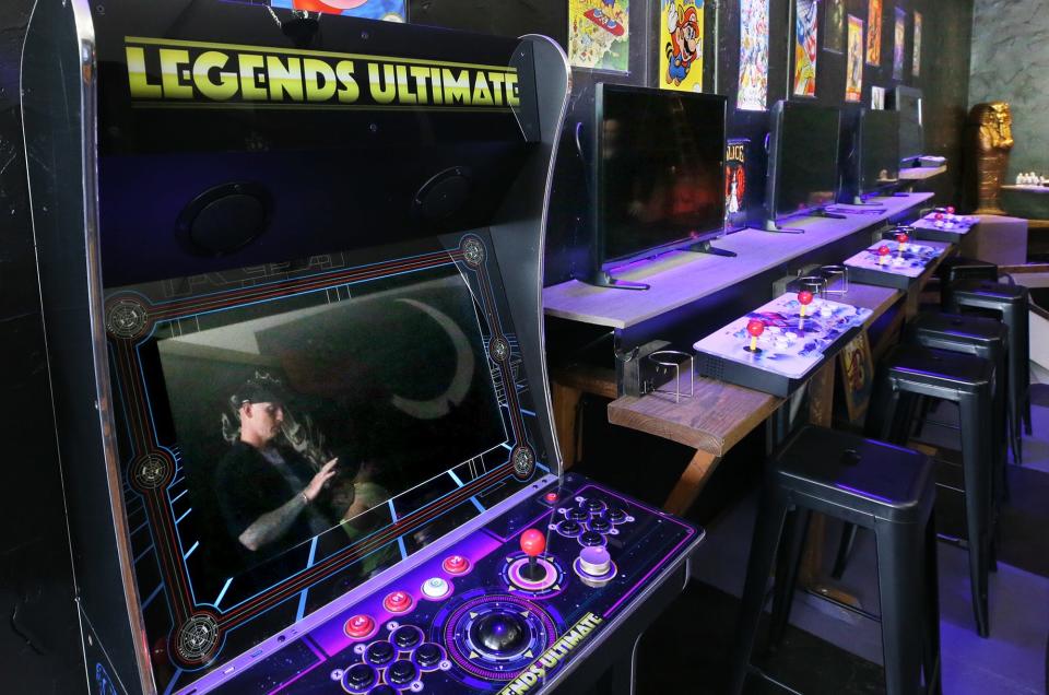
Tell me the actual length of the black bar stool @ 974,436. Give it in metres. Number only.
0.69
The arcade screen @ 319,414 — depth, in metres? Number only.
1.26
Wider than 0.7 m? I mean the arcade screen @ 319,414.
no
